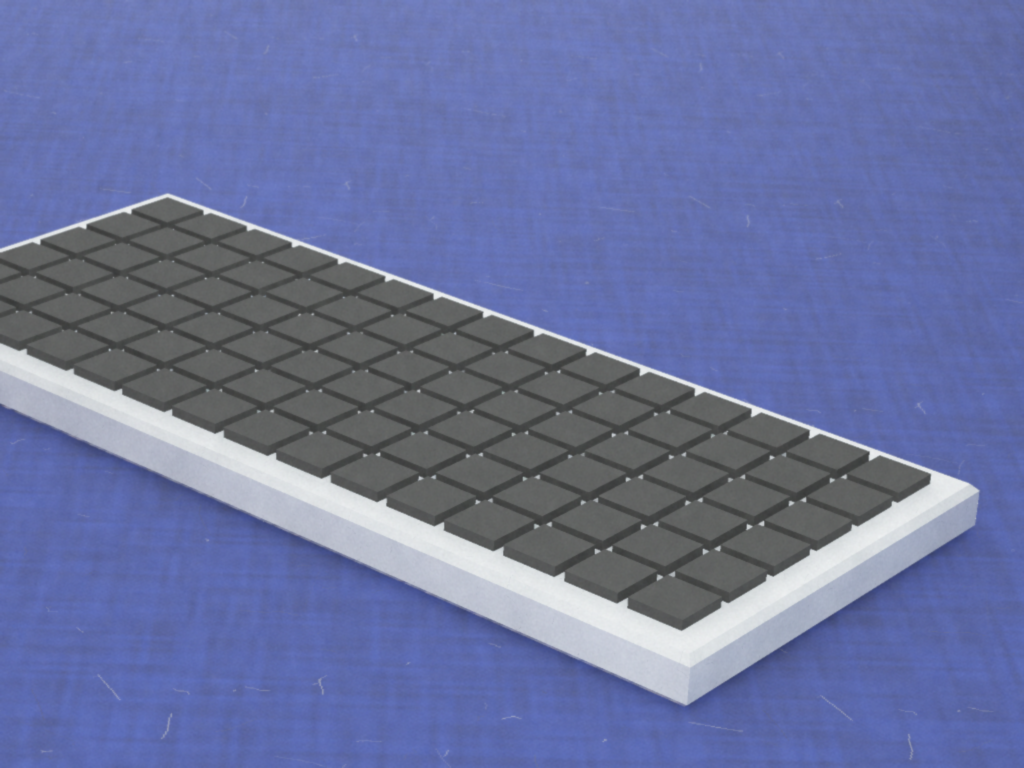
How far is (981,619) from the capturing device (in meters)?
0.71

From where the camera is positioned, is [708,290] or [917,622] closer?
[917,622]

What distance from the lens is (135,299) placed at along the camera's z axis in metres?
0.83

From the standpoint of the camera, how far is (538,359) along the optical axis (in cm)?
80.1

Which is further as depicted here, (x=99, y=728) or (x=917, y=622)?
(x=917, y=622)

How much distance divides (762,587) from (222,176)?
0.35m

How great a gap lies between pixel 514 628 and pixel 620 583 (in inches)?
1.13

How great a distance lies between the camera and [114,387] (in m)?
0.77

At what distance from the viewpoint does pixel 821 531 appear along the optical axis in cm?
71.2

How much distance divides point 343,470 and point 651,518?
0.262 feet

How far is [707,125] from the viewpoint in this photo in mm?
1050

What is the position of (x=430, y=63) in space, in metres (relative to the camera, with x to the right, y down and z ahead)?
(-0.031, -0.123, 1.101)

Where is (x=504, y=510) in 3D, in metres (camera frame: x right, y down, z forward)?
(-0.002, 0.032, 0.714)

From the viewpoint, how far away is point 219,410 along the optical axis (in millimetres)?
759

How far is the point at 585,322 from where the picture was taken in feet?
2.86

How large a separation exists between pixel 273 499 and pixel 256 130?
313 millimetres

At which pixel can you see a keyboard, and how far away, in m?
[458, 444], 0.750 m

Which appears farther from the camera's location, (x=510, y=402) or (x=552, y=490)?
(x=510, y=402)
